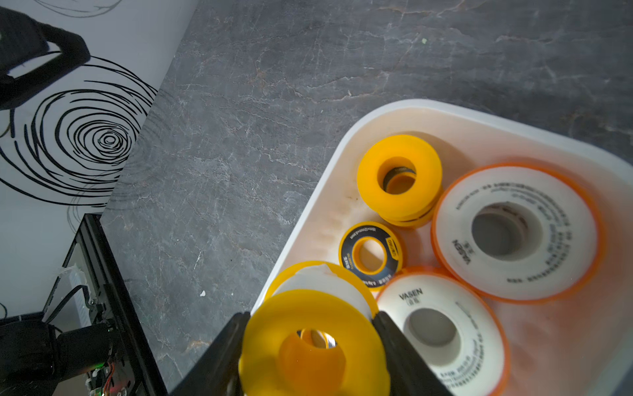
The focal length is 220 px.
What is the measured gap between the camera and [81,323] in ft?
1.33

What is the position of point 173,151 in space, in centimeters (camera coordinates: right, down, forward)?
(-24.3, -7.5, 39.6)

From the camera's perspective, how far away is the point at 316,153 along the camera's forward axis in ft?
0.83

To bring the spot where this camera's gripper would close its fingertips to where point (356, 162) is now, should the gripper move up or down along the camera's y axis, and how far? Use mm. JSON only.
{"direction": "up", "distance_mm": 76}

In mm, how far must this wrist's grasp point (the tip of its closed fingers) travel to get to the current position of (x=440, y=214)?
100

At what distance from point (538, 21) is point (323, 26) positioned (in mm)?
204

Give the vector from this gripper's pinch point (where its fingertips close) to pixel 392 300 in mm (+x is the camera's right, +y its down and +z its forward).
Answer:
(53, 12, 47)

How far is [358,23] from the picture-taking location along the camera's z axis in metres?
0.25

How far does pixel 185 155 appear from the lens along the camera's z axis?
37.6 centimetres

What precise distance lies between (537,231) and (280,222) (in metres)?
0.21

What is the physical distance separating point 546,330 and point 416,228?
0.10 m

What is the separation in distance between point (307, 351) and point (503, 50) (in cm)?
25.0

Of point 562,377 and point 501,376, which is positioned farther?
point 562,377

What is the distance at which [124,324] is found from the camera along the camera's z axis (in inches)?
14.89

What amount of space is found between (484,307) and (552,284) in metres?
0.03

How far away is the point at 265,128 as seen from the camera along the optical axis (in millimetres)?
296

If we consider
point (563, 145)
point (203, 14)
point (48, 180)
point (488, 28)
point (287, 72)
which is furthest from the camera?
point (48, 180)

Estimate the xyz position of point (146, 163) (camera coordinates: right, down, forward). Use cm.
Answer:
(-32.0, -6.1, 43.5)

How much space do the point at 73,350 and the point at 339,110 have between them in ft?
1.64

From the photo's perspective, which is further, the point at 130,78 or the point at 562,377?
the point at 130,78

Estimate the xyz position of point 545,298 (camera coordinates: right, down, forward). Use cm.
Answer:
(12.0, 4.8, 11.2)

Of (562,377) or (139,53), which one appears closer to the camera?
(562,377)

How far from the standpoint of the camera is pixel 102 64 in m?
0.43

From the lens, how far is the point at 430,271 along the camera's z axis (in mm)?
134

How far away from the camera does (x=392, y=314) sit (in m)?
0.14

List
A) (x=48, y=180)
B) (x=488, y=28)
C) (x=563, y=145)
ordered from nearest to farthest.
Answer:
1. (x=563, y=145)
2. (x=488, y=28)
3. (x=48, y=180)

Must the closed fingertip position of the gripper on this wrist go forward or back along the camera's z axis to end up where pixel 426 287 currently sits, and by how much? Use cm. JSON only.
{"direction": "forward", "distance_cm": 3.9}
